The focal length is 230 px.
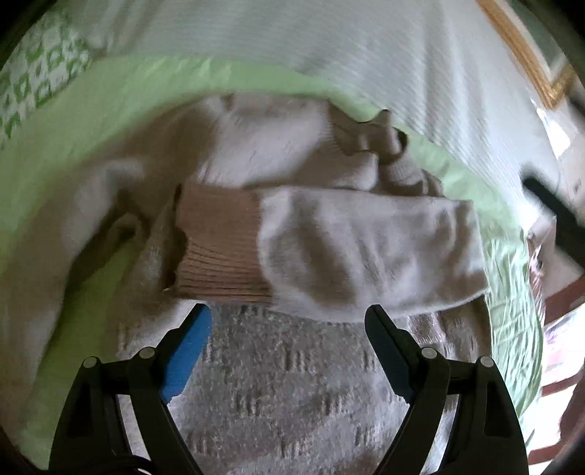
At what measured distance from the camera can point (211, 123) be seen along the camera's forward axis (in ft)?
0.533

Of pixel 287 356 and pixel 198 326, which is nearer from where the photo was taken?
pixel 198 326

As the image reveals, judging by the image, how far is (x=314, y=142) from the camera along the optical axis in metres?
0.231

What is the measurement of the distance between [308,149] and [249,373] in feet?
0.712

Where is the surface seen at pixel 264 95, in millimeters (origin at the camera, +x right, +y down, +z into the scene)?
(-31, -175, 217)

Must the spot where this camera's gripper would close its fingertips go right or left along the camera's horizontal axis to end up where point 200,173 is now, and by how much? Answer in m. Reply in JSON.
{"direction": "left", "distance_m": 0.063}

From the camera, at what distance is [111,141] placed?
0.139 metres

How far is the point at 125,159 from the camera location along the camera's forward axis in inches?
5.22

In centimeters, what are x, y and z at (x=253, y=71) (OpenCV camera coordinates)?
(-4.5, -21.5, 21.3)

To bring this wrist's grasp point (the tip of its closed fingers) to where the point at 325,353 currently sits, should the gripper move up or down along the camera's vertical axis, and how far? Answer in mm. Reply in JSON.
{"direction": "down", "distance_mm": 48}

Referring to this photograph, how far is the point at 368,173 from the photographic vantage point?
8.74 inches

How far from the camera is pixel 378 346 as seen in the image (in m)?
0.088

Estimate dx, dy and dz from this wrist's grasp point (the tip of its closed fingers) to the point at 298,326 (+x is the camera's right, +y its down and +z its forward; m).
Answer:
(0.006, 0.025, 0.031)

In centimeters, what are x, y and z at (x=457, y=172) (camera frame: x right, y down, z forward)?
(30.9, -13.7, 31.5)

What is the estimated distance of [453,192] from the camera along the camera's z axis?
1.025 ft

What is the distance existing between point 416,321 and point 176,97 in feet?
1.168

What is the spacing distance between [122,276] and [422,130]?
0.437 meters

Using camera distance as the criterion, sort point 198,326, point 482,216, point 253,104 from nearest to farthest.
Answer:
point 198,326
point 253,104
point 482,216

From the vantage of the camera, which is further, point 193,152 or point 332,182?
point 332,182

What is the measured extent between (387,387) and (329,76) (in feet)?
1.192

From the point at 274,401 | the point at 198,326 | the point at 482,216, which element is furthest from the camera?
the point at 482,216

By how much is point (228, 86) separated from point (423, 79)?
10.55 inches

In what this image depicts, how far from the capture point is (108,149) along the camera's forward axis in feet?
0.443

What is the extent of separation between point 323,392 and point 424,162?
13.39 inches

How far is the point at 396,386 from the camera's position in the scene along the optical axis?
0.217 ft

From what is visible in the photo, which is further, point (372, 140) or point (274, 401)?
point (372, 140)

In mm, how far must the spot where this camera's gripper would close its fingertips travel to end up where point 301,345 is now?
48
